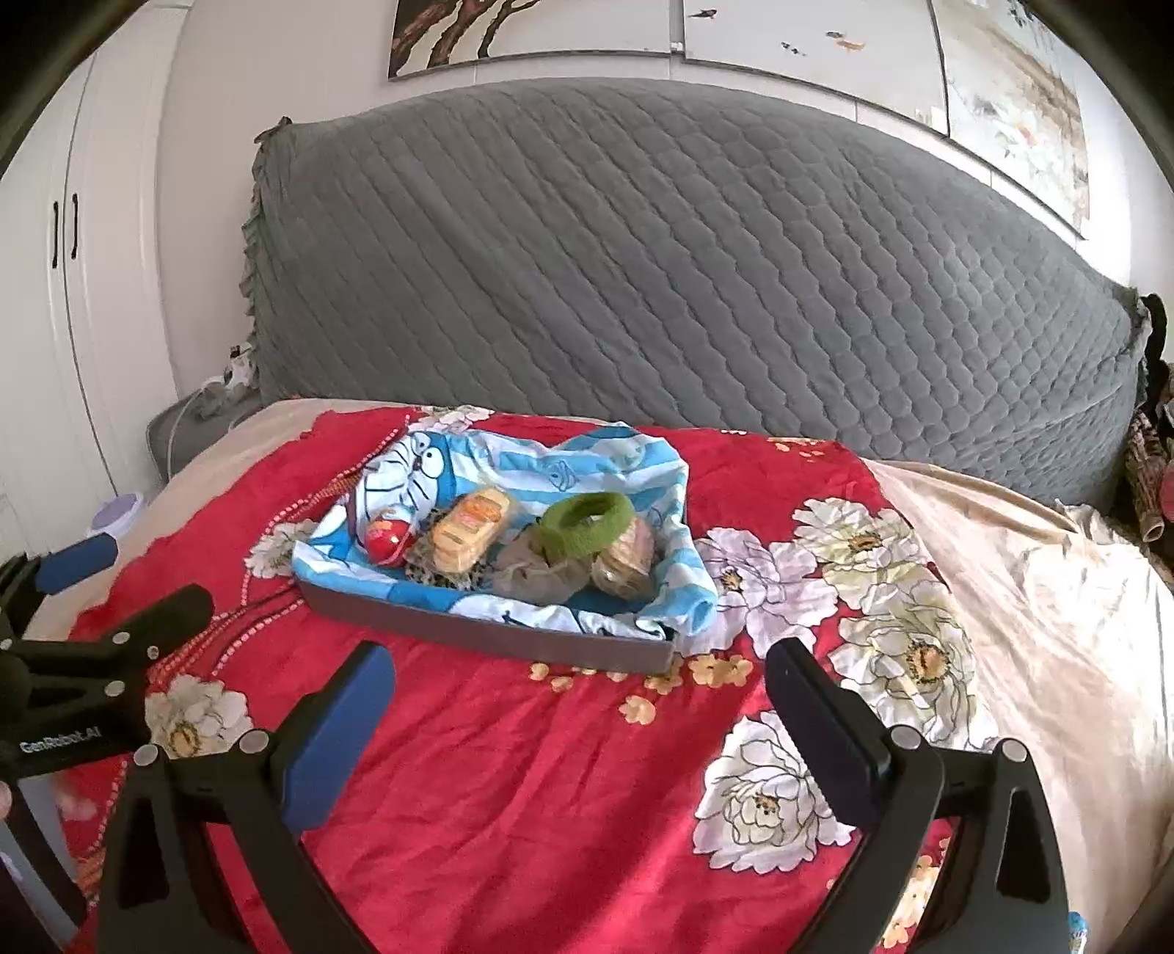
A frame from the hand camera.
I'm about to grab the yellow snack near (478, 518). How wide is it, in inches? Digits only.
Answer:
1.7
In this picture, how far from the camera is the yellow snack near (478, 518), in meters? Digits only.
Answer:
0.352
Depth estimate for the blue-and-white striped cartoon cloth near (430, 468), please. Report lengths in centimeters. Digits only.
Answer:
46.0
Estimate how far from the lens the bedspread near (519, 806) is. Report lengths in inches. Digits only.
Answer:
8.3
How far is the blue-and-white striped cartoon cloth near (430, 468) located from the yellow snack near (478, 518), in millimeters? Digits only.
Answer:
144
